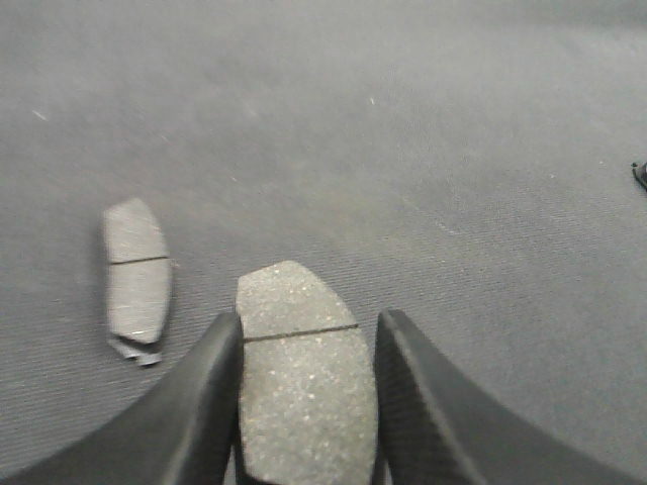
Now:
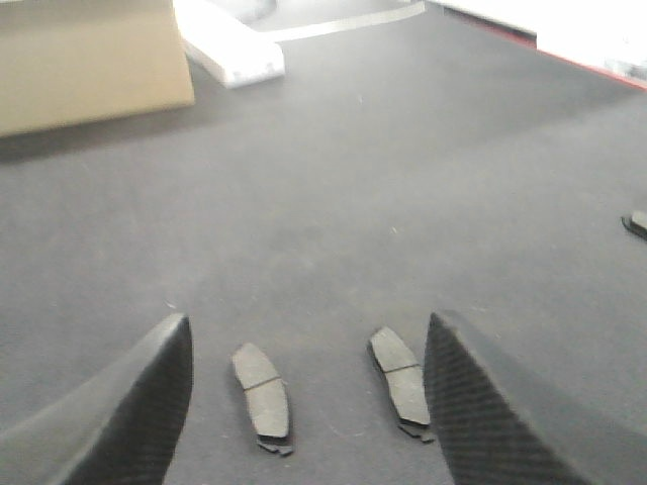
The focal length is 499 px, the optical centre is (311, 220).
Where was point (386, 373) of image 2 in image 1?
hidden
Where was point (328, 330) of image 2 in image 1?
[252, 209]
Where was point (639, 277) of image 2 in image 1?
[636, 240]
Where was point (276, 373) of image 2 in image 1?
[165, 250]
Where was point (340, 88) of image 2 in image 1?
out of view
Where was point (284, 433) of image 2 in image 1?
[152, 338]
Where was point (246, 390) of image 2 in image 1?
[113, 264]
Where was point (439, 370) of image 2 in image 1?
on the gripper
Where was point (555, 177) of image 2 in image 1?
[573, 93]
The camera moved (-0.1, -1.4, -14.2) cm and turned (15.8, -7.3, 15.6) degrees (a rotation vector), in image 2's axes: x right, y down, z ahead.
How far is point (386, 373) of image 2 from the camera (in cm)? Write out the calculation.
Match in image 1: hidden, so can't triangulate
Estimated depth ≈ 43.8 cm
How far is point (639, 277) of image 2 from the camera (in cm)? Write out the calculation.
Match in image 1: (636, 240)
Lens distortion: small
With the camera's turn undone = (636, 240) rotated by (-15.8, 7.3, -15.6) degrees = (757, 279)
Parallax in x = 757 - 639 = 118 px
Pixels from centre = 757 - 311 = 446 px
Depth = (focal length × move right - pixels from centre × move ahead) / parallax = (499 × (-0.1) - 446 × (-14.2)) / 118 = (-49.9 - (-6333.2)) / 118 = 6283.3 / 118 = 53.2 cm
